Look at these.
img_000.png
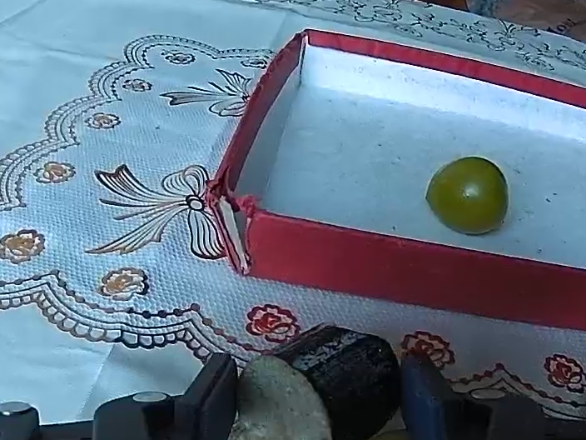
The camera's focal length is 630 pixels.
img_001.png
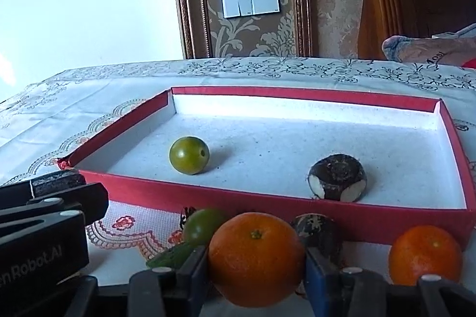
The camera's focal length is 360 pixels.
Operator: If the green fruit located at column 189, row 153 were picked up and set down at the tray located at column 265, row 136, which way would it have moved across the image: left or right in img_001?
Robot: right
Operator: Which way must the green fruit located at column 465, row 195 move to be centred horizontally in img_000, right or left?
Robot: left
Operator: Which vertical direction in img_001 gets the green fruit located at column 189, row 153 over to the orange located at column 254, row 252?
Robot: down
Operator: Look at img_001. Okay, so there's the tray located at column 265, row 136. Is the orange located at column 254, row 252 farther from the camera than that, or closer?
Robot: closer
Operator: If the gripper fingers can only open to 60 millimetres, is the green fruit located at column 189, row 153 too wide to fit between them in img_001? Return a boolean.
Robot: false
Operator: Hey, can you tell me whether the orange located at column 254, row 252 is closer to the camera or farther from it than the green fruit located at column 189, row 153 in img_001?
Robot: closer
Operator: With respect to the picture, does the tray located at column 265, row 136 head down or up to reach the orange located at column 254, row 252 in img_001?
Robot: down
